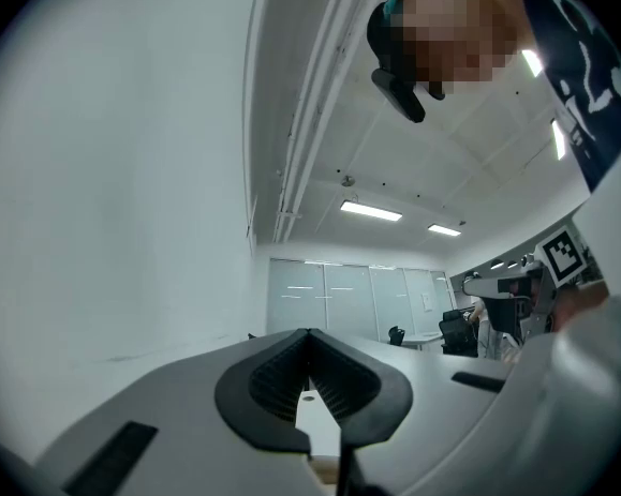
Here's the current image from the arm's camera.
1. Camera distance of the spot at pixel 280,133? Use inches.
81.0 in.
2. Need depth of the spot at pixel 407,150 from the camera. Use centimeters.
249.4 cm.
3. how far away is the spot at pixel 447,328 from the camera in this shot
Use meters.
2.155 m.
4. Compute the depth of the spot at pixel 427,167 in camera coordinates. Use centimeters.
277.5 cm.
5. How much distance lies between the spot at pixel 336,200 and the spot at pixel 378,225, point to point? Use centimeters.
144.8 cm.
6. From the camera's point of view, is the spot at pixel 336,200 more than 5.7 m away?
No.
